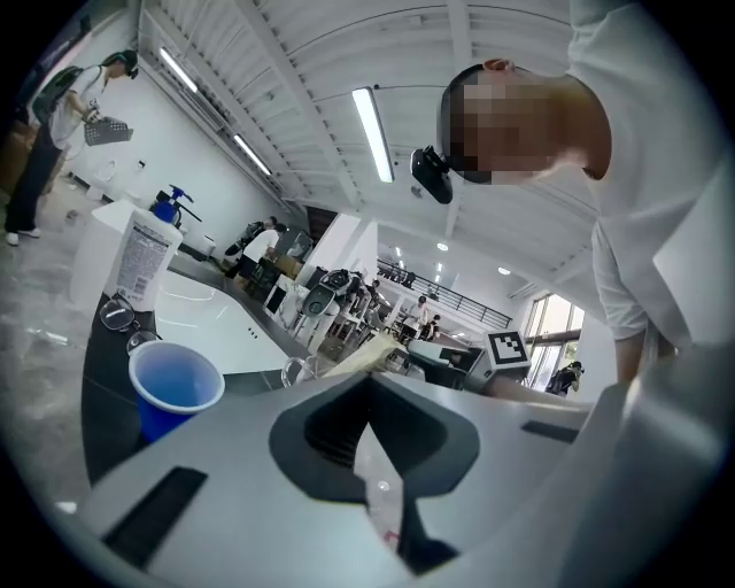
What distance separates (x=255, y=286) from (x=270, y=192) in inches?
111.22

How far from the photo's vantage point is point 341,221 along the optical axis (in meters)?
3.741

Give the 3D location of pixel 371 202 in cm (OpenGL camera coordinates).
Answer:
(7.6, 177.0, -322.9)

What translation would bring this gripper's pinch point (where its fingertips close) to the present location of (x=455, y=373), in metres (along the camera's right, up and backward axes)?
(0.133, -0.080, -0.138)

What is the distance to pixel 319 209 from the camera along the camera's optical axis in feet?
13.885

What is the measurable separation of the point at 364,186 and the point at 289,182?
7.373ft

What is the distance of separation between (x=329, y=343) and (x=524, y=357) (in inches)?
106.38

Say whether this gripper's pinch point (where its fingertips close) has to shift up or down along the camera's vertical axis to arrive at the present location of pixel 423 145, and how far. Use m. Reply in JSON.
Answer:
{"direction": "up", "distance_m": 1.727}

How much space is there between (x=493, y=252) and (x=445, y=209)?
3.451 ft

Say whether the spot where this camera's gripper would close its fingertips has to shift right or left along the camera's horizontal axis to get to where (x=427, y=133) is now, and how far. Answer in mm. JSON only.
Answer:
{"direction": "right", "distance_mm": 633}

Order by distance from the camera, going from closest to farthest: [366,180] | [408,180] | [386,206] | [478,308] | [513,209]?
[513,209] < [408,180] < [366,180] < [386,206] < [478,308]

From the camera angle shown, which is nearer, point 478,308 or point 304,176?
point 304,176

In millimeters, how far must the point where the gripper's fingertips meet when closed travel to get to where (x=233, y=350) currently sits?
409

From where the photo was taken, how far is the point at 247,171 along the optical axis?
10.671 feet

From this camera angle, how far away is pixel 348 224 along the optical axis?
12.626 ft

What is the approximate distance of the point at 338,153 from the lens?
2.300 metres

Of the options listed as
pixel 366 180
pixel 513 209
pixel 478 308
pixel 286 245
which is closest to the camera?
pixel 513 209

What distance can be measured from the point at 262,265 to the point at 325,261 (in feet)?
4.254

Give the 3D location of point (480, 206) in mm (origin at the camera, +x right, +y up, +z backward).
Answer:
(1520, 1153, -1960)

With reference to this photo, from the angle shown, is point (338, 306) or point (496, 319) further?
point (496, 319)

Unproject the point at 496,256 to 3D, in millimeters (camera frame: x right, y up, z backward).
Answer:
(2079, 563, -2397)

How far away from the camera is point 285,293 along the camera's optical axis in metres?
2.605

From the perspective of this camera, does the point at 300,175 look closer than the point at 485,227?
No

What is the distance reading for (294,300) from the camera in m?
2.675

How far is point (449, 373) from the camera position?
254 millimetres

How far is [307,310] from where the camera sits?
200.0 centimetres

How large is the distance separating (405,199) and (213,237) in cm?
460.0
